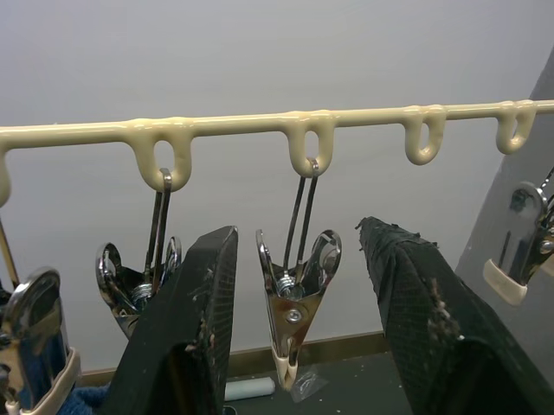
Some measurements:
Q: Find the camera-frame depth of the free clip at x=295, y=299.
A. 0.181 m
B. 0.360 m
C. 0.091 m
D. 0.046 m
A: A
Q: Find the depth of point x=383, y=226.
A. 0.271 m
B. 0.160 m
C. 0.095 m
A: C
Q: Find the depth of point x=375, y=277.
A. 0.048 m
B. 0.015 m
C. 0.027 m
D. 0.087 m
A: D
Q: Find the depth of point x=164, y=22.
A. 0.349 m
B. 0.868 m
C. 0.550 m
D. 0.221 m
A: C
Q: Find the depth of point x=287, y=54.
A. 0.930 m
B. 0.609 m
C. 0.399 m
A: B
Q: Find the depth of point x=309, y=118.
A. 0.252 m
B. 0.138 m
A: B
